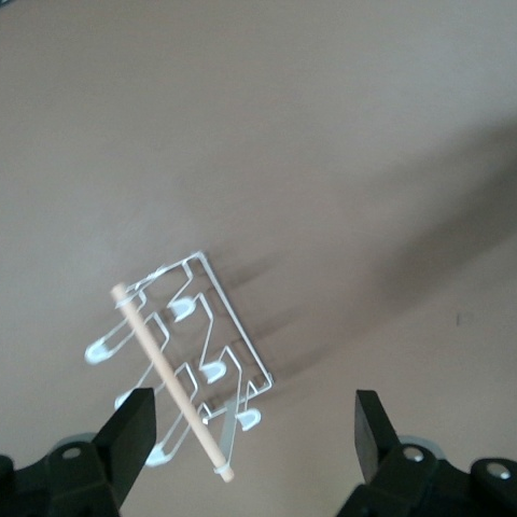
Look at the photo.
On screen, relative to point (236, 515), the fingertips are higher.
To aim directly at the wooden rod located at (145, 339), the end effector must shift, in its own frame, down.
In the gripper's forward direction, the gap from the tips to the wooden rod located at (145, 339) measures 27.1 centimetres.
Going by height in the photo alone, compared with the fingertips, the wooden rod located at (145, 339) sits higher.
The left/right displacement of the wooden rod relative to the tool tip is 13.1 centimetres left.
